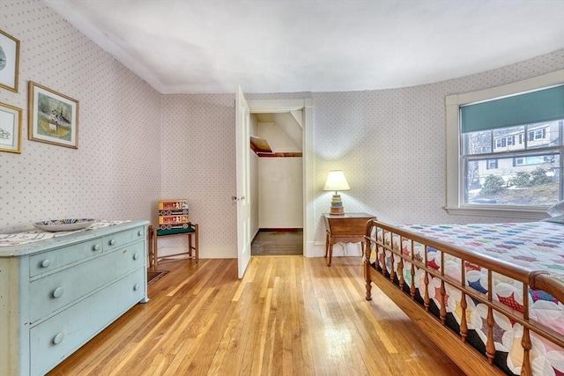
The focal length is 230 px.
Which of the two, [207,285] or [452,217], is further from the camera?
[452,217]

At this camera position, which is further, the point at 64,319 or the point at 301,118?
the point at 301,118

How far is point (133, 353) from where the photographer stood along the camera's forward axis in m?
1.41

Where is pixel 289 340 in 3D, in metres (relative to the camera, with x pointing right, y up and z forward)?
(0.05, -0.99, 1.52)

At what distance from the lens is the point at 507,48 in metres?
2.41

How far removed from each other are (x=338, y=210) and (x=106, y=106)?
2.81 metres

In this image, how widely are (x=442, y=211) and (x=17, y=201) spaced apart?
13.7 feet

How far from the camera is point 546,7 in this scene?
1.86m

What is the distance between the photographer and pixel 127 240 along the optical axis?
1.84 m

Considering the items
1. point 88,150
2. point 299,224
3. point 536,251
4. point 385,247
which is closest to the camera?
point 536,251

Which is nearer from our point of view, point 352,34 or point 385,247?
point 385,247

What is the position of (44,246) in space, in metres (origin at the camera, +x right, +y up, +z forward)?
(-1.21, -0.30, 1.19)

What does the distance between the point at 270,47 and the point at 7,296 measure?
2.54 metres

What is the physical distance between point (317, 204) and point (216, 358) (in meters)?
2.30

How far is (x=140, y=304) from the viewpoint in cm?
200

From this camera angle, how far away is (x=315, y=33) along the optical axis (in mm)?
2098

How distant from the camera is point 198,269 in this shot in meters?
2.87

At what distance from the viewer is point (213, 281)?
8.19ft

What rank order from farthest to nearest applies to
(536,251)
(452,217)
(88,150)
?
(452,217) > (88,150) > (536,251)

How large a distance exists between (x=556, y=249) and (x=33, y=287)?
8.86 ft

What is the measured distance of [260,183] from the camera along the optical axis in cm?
552

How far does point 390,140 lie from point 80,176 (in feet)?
11.5

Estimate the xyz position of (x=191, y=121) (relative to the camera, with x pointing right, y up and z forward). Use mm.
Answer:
(-1274, 932, 3291)
